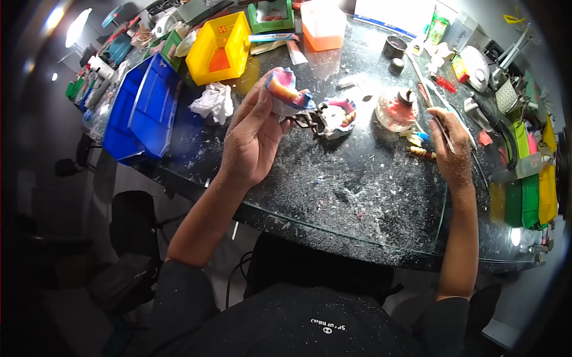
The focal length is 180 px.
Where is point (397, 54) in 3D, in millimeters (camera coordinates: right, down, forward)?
(235, -266, 287)

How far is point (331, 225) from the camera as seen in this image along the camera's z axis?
10.44 inches

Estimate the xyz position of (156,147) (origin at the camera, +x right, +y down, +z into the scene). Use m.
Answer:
(-0.260, -0.052, 0.282)

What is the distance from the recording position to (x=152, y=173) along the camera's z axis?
1.051ft

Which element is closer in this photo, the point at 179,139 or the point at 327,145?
the point at 327,145

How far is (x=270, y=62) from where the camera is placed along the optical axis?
336 mm

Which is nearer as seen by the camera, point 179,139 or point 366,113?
point 366,113

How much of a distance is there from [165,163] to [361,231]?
0.39 metres

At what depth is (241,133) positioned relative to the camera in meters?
0.17

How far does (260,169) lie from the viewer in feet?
0.74

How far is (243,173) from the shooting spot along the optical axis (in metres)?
0.20

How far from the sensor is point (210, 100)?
0.30 metres

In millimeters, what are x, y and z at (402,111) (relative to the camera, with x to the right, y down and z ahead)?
(172, -98, 234)

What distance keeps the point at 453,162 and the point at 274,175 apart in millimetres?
282

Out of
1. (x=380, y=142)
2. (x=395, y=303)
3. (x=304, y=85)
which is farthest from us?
(x=395, y=303)

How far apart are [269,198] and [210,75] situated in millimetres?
266

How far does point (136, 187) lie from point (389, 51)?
5.878ft

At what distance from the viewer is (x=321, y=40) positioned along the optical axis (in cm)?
30.1

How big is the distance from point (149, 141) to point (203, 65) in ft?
0.65

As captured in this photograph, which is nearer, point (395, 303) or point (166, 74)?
point (166, 74)

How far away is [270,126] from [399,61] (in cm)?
31.0

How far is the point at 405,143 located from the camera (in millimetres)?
274

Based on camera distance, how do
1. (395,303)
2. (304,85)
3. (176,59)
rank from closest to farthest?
(304,85)
(176,59)
(395,303)
